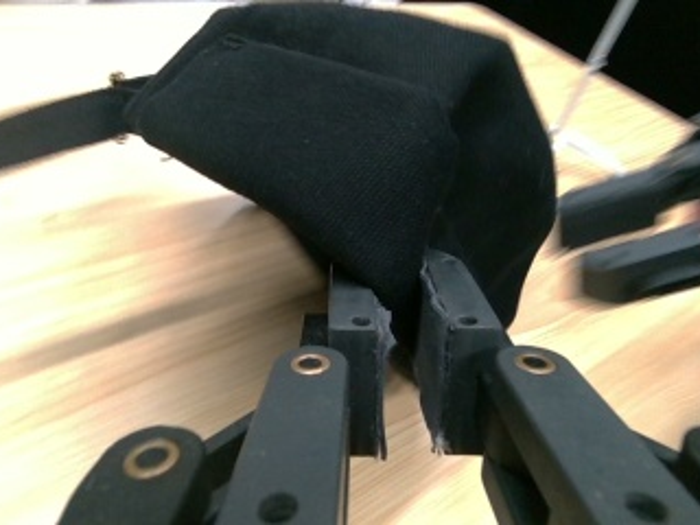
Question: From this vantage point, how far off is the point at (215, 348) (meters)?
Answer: It's 0.216m away.

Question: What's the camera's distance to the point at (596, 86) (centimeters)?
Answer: Its depth is about 57.1cm.

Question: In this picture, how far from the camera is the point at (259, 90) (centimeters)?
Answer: Roughly 11.5cm from the viewpoint.

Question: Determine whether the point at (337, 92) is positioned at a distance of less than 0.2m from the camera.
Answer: Yes

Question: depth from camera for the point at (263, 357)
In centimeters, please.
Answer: Roughly 21.8cm from the viewpoint.

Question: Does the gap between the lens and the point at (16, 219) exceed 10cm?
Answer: Yes

